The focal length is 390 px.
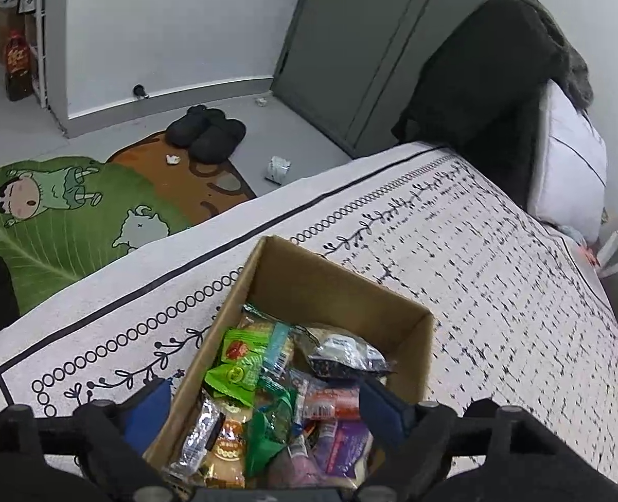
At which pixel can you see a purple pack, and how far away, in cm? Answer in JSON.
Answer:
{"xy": [342, 449], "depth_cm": 24.7}

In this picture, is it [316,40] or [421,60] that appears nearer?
[421,60]

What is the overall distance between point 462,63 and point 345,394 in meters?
0.637

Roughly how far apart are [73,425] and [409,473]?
0.263 feet

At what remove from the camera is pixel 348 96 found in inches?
55.13

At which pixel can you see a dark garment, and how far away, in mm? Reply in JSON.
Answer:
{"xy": [476, 79], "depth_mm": 605}

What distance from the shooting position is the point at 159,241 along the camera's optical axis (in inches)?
13.97

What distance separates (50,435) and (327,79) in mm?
1553

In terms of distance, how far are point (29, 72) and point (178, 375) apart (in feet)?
4.716

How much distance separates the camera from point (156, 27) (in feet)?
3.358

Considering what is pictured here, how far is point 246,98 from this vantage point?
153.7cm

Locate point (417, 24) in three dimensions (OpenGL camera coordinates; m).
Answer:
(0.379, 0.765, -1.093)

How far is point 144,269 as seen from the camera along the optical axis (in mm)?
334

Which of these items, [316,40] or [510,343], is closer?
[510,343]

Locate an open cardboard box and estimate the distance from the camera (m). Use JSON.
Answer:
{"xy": [321, 280], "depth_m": 0.308}

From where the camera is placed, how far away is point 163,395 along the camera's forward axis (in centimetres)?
11.8

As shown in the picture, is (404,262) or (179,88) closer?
(404,262)

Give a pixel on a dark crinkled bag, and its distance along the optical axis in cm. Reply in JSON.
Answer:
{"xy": [342, 357], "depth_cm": 27.4}

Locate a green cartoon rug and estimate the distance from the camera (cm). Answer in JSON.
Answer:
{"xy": [64, 218], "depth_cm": 85.2}

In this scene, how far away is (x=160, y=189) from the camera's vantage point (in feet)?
3.369

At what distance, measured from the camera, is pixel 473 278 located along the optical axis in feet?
1.614

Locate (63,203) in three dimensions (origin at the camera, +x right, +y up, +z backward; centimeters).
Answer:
(-65.7, 14.7, -88.1)
